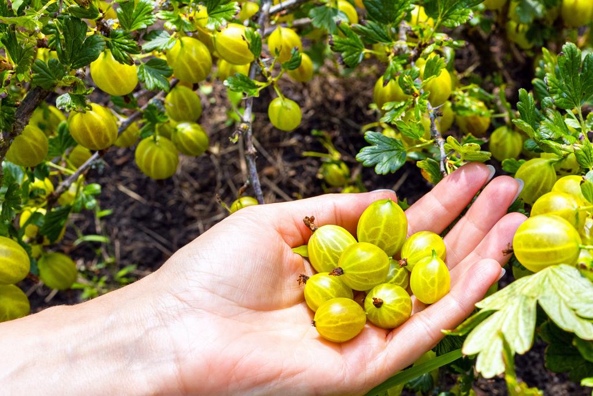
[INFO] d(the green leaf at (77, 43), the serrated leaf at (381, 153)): 17 centimetres.
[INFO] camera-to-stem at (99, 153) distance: 42 centimetres.
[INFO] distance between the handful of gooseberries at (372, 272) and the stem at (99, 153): 18 centimetres.
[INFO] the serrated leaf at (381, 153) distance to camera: 38 centimetres.
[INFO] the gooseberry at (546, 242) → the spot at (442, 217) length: 9 centimetres.
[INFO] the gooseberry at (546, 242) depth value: 30 centimetres.
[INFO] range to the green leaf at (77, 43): 35 centimetres.
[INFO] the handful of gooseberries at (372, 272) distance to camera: 35 centimetres.
